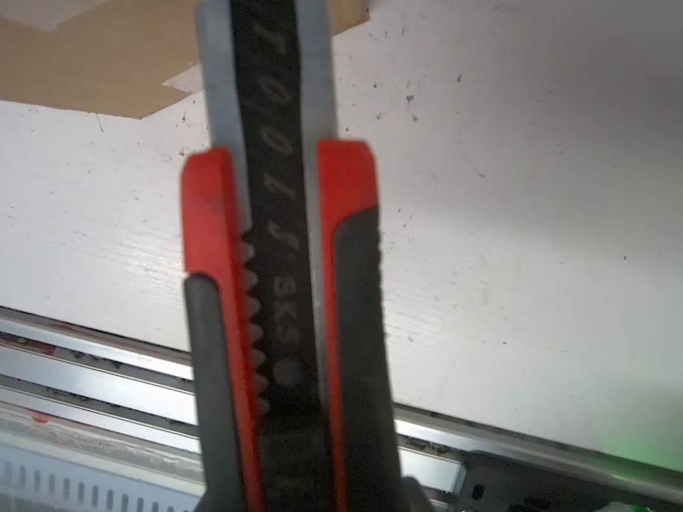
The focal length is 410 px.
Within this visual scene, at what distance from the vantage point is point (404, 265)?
0.23 meters

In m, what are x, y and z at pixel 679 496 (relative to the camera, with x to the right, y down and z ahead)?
(0.201, 0.135, 0.254)

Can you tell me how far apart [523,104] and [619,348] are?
13.9cm

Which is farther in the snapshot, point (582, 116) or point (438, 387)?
point (438, 387)

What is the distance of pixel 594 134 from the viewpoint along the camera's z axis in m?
0.21

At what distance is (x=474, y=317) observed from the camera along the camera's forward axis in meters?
0.24

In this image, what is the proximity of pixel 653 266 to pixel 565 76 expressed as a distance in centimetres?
10.5

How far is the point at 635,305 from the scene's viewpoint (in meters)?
0.23

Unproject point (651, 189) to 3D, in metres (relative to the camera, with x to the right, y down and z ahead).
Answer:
(0.158, -0.032, 0.219)

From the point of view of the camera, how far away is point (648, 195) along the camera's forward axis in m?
0.22

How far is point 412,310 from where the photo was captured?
23.8cm

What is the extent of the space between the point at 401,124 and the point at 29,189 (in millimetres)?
219

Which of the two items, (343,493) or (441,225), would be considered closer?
(343,493)

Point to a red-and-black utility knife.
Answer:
(279, 259)

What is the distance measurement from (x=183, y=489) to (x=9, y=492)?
133mm

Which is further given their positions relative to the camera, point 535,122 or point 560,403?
point 560,403

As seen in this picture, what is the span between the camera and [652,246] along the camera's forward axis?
225mm

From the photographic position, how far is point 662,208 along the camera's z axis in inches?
8.70
